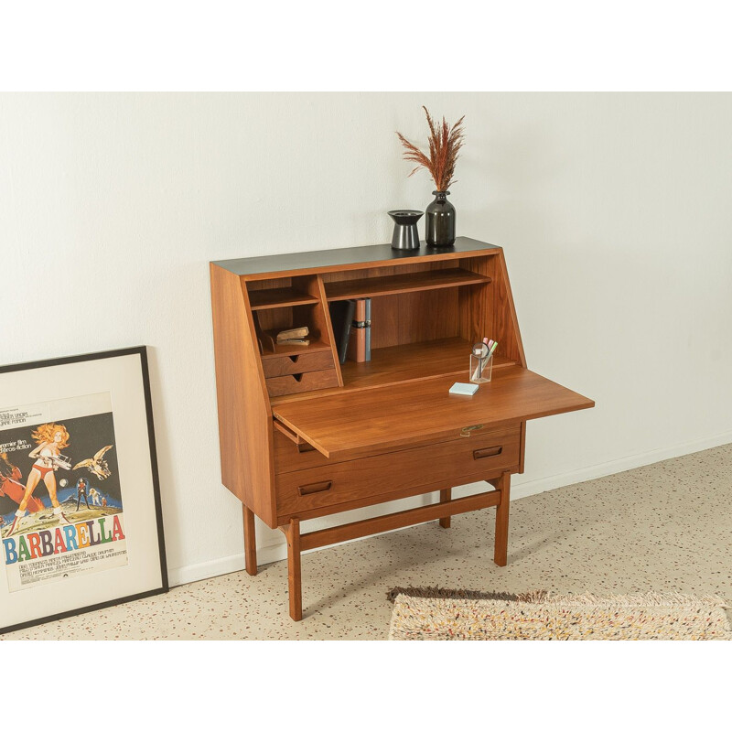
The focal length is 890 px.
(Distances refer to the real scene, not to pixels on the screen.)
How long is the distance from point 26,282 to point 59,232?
7.4 inches

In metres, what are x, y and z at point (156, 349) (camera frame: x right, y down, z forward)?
(-0.72, -0.06, 3.06)

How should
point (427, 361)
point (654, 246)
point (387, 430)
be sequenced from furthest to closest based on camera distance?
point (654, 246) > point (427, 361) > point (387, 430)

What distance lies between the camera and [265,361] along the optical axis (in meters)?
2.95

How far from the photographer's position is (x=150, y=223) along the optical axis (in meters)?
2.94

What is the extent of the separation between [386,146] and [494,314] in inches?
29.1

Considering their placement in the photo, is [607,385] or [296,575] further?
[607,385]

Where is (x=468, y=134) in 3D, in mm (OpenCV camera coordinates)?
(392, -889, 3426)

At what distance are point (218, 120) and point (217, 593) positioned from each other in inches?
65.7

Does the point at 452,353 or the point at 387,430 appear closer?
the point at 387,430

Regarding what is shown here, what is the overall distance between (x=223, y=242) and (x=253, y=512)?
3.14ft

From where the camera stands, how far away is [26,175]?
8.92 feet

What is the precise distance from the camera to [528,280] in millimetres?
3746

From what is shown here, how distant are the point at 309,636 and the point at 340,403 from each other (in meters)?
0.79

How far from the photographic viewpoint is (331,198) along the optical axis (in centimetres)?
322

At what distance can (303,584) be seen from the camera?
10.9 ft

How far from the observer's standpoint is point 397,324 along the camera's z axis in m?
3.46

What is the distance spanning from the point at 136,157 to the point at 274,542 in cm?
152

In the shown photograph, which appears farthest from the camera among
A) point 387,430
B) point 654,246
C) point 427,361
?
point 654,246

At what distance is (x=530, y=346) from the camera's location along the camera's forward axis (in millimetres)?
3826

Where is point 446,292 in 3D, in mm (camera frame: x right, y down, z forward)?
(316, -291, 3518)

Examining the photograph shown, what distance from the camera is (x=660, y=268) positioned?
4.13 m

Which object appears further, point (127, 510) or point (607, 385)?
point (607, 385)
